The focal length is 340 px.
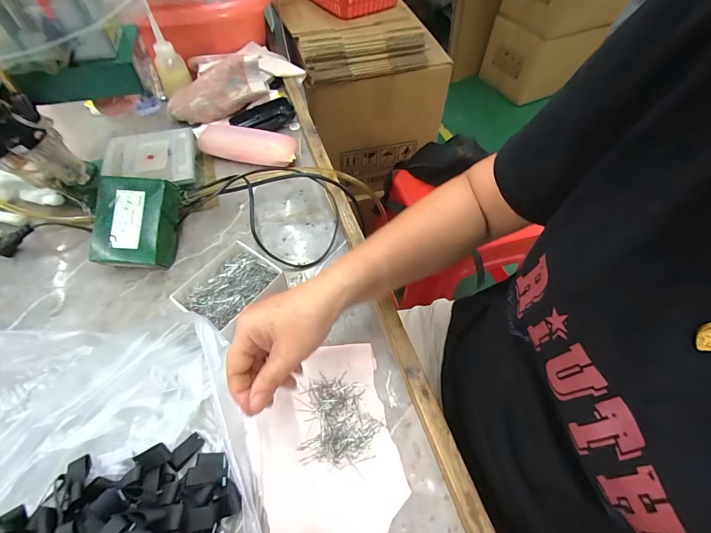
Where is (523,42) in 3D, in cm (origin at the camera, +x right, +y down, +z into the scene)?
(72.0, -96.3, 147.9)

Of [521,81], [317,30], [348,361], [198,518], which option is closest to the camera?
[198,518]

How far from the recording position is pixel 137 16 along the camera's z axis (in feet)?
1.27

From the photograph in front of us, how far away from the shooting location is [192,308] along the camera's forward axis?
36.5 cm

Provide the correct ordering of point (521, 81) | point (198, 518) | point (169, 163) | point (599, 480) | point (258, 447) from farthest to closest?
point (521, 81) > point (169, 163) > point (258, 447) > point (198, 518) > point (599, 480)

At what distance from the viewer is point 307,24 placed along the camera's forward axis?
0.66 m

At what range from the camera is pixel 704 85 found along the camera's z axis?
16.7 centimetres

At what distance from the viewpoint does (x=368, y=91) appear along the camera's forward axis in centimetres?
71.6

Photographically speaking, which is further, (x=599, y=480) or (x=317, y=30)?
(x=317, y=30)

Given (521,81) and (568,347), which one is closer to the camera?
(568,347)

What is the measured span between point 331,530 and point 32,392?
0.996ft

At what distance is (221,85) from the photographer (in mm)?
567

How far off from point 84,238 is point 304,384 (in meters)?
0.37

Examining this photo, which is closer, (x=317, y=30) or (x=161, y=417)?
(x=161, y=417)

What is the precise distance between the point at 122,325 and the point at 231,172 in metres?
0.28

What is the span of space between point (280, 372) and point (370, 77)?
630 millimetres

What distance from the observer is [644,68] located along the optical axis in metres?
0.19

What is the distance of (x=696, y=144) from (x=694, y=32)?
5.5cm

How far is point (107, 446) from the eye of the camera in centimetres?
32.2

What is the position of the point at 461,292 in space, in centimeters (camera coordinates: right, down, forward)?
(21.1, 5.2, 68.4)

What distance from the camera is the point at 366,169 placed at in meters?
0.90

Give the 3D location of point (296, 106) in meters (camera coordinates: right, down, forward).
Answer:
(-0.103, -0.276, 0.595)
